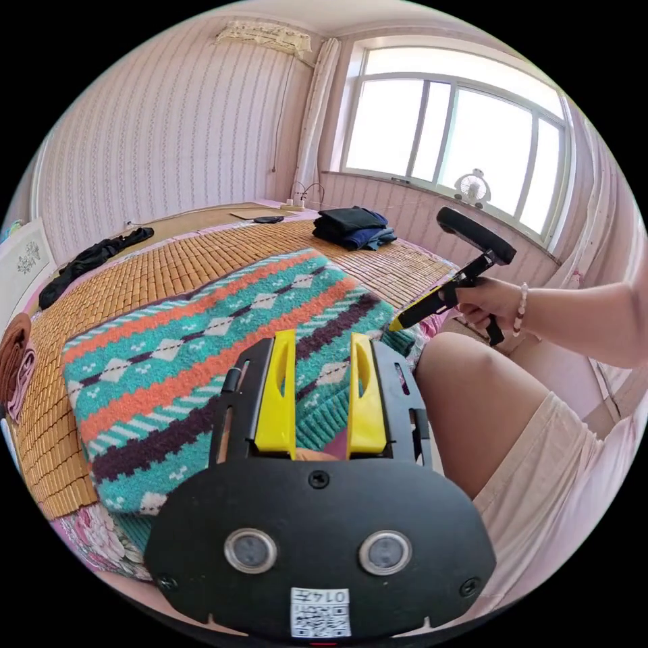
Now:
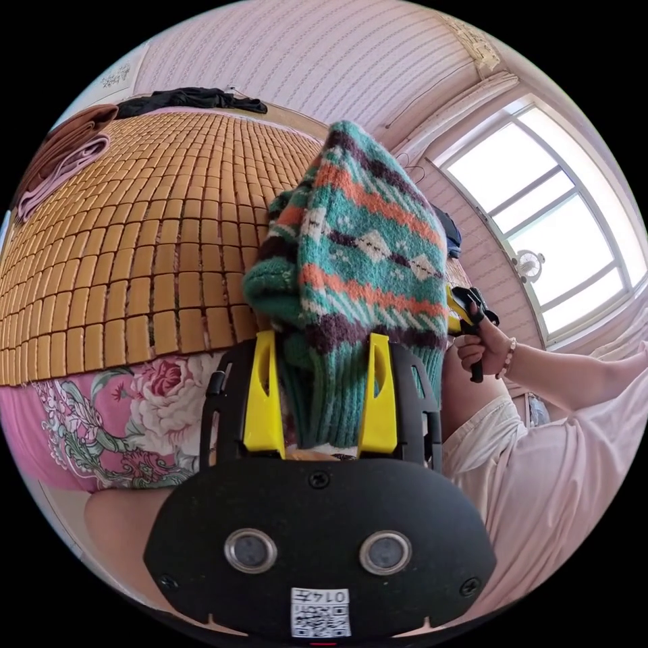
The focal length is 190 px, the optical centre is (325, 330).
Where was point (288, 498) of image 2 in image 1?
on the gripper
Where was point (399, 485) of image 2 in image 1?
on the gripper
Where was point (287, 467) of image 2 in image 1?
on the gripper
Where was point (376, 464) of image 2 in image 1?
on the gripper
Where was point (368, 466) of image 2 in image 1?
on the gripper
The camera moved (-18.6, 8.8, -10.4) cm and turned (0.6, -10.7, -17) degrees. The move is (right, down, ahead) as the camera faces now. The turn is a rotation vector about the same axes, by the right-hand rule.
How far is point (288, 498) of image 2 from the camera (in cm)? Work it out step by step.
In image 1: it moves with the camera, so can't triangulate
Depth ≈ 4.0 cm
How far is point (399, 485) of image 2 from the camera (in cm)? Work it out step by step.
In image 1: it moves with the camera, so can't triangulate
Depth ≈ 4.2 cm
